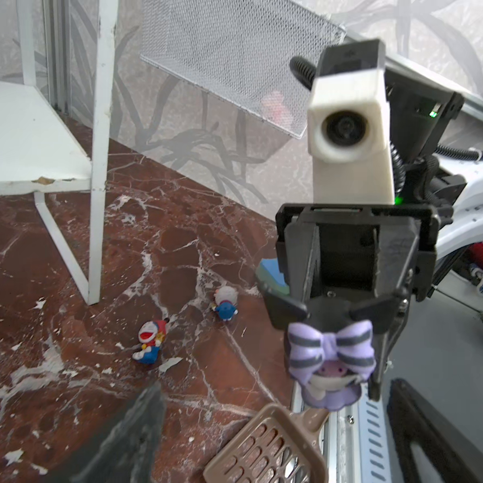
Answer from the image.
**displacement to the toy at <329, 363>, fingertip origin, gripper axes
Round it.**
2 centimeters to the right, 1 centimeter up and 1 centimeter forward from the fingertips.

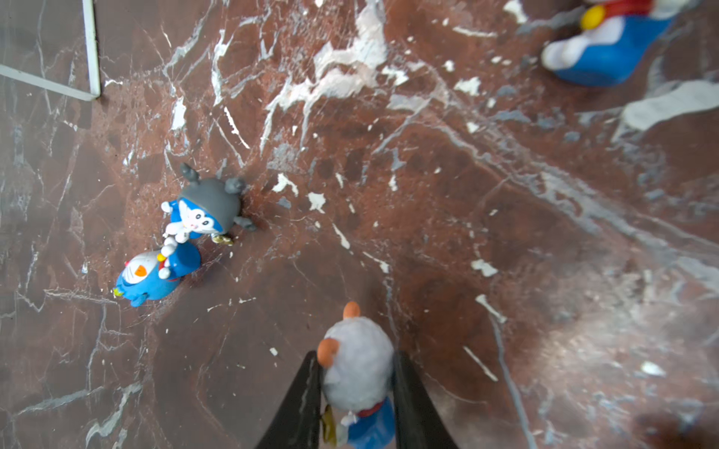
**displacement to the grey-headed toy at <210, 206>, fingertip origin, gripper axes
Round it.**
7 centimeters to the left, 4 centimeters up and 6 centimeters forward from the fingertips.

